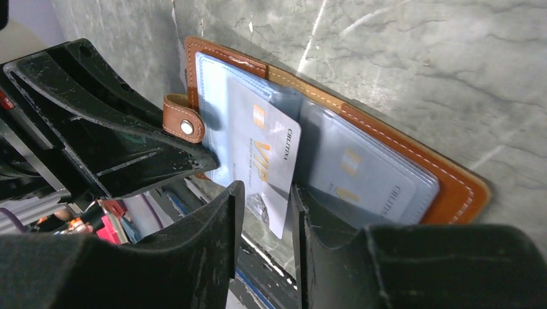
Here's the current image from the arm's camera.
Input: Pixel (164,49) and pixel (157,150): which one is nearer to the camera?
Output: It's pixel (157,150).
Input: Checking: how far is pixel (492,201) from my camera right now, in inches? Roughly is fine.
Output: 3 inches from the camera.
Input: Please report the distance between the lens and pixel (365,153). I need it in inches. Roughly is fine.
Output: 4 inches or so.
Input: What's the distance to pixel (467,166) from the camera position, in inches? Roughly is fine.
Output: 3 inches from the camera.
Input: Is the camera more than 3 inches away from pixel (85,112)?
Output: Yes
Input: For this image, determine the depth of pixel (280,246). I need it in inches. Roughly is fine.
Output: 8 inches or so.
